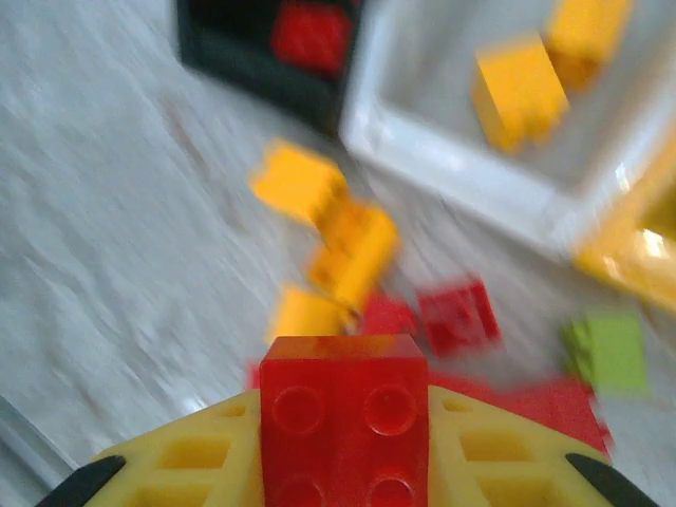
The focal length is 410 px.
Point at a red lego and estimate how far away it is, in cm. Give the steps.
Pixel: (345, 421)
Edge pixels: (261, 420), (428, 420)
Size in pixels = 428 - 261 = 167 px
True size ≈ 3.0 cm
Depth = focal length * true size / size in pixels = 410 * 3.0 / 167 = 7.4 cm
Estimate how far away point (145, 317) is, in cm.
24.9
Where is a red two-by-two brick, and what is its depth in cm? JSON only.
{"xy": [311, 32], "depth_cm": 24.1}
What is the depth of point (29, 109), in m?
0.303
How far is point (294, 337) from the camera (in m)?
0.088
